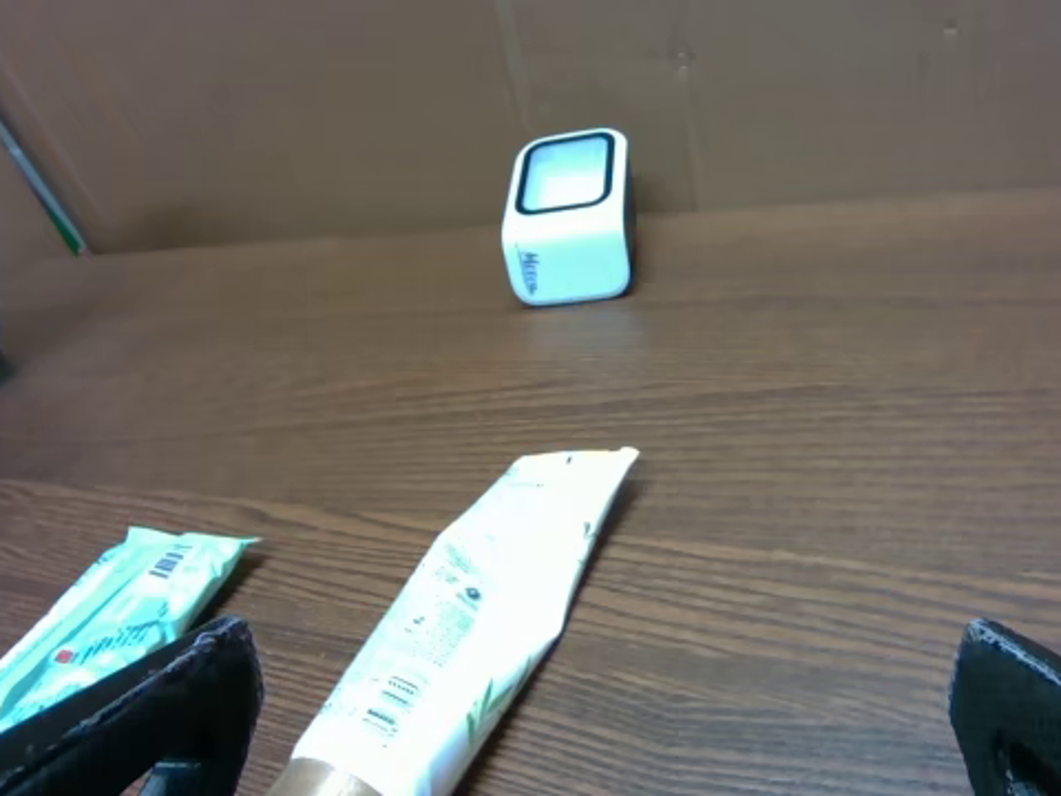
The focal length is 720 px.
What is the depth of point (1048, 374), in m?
0.367
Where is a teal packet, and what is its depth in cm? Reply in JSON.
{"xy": [138, 595], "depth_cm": 33.2}
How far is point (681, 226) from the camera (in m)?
0.612
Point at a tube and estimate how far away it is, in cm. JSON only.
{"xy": [467, 631], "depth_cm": 27.2}
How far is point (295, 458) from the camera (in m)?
0.444
